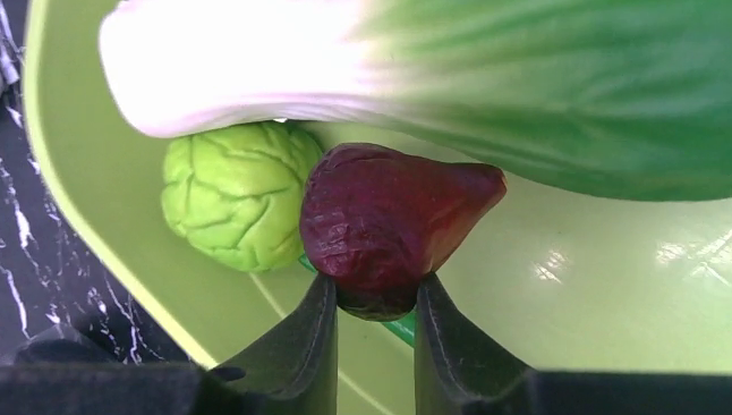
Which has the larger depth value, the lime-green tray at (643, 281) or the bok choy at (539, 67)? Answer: the lime-green tray
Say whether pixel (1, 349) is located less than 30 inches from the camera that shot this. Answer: yes
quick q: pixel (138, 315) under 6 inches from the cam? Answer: no
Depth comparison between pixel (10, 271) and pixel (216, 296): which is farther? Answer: pixel (10, 271)
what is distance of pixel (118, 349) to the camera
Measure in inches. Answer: 13.7 inches
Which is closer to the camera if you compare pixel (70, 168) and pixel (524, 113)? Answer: pixel (524, 113)
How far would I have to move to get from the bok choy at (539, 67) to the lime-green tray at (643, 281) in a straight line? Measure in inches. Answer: 4.4 inches
